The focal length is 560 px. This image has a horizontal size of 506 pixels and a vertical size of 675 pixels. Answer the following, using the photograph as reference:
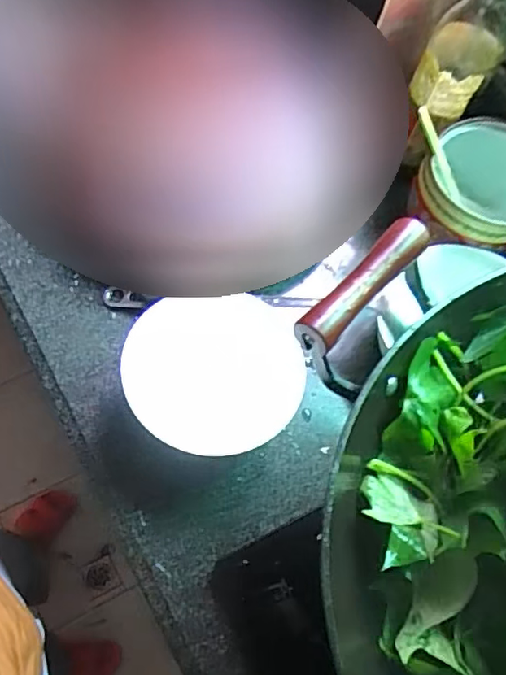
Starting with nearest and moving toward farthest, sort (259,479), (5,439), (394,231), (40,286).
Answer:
(394,231)
(259,479)
(40,286)
(5,439)

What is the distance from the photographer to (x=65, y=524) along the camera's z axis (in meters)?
1.209

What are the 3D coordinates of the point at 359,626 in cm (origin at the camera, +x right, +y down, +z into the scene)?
(7.4, 20.2, 37.3)

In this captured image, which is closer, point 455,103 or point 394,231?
point 394,231

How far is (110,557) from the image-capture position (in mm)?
1223

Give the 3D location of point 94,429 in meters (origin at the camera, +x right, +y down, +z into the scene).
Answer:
(-0.151, 0.090, 0.514)

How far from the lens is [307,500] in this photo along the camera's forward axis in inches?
20.09

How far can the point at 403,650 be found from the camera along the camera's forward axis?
34.2cm

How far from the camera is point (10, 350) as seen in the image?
1358 millimetres

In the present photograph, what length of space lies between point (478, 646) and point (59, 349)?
0.431m

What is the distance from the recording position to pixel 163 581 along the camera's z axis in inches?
17.94

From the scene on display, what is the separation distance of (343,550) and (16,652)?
25.5cm

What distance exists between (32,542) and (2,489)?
0.522 ft

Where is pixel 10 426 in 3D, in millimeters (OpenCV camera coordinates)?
(-602, 222, 1307)

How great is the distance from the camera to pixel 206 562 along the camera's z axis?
1.538 ft

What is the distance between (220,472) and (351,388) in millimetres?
183

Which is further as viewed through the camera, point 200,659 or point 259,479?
point 259,479

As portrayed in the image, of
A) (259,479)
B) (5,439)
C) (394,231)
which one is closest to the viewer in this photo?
(394,231)

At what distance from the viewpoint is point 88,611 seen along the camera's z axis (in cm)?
114.5

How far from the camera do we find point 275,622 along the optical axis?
17.50 inches

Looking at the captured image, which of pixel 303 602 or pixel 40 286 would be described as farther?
pixel 40 286

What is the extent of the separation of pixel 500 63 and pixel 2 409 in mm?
1178

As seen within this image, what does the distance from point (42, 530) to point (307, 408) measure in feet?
2.996
